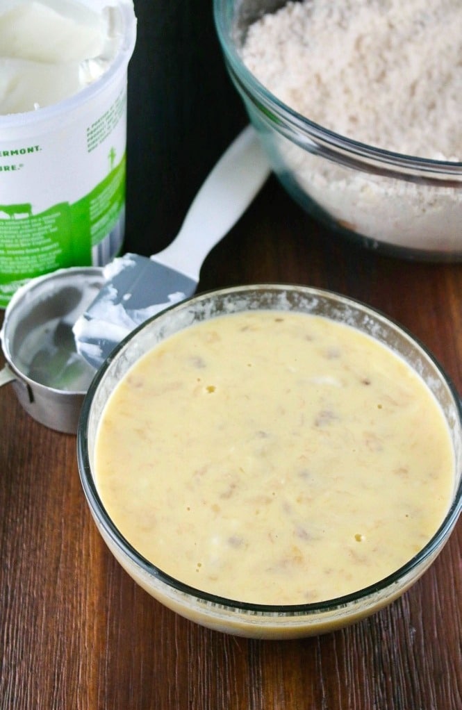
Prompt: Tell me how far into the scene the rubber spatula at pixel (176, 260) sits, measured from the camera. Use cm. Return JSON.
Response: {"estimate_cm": 85.8}

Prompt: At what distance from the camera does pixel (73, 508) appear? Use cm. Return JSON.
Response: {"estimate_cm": 80.0}

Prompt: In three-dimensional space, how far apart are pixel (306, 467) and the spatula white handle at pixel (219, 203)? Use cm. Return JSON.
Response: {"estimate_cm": 21.9}

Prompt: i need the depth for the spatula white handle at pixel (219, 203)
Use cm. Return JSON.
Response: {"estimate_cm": 88.5}

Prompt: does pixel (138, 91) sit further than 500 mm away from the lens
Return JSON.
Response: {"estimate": true}

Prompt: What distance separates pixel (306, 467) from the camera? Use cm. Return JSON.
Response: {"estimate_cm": 73.8}

